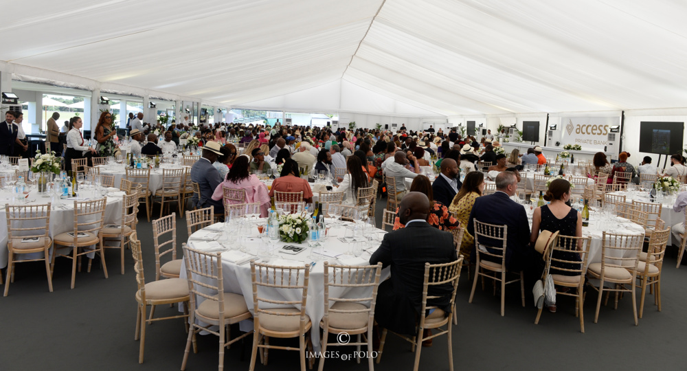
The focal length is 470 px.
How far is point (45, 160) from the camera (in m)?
5.949
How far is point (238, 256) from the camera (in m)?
3.691
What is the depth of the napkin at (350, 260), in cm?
372.3
